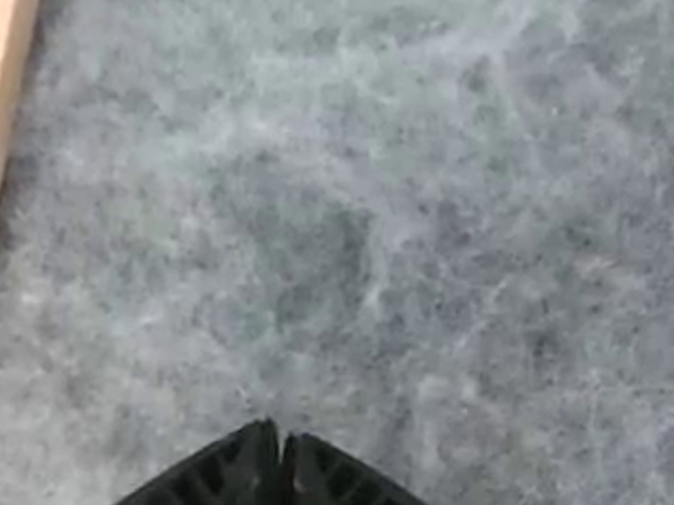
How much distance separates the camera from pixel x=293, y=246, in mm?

124mm

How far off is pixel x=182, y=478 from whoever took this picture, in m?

0.111m

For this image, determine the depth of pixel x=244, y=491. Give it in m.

0.110m

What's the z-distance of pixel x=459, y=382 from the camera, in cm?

12.7cm

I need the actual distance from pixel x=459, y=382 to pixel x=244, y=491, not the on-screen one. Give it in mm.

33mm

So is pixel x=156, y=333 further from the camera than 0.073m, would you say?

Yes

